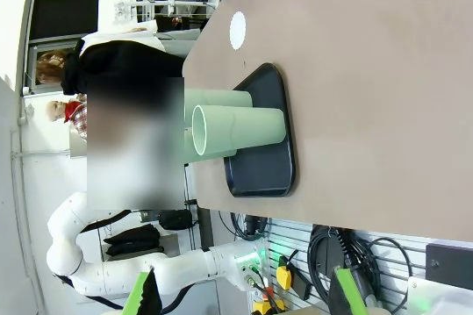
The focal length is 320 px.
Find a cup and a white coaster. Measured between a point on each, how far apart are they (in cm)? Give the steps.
Cup: pixel (223, 129), depth ≈ 51.4 cm
White coaster: pixel (239, 20), depth ≈ 69.1 cm
Gap across the image ≈ 31.3 cm
Depth gap = 69.1 − 51.4 = 17.7 cm
Straight-line distance = √(gap across the image² + depth gap²) = √(31.3² + 17.7²) = 36.0 cm
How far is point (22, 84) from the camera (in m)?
3.533
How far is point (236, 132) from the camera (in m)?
0.527
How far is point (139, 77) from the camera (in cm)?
183.0
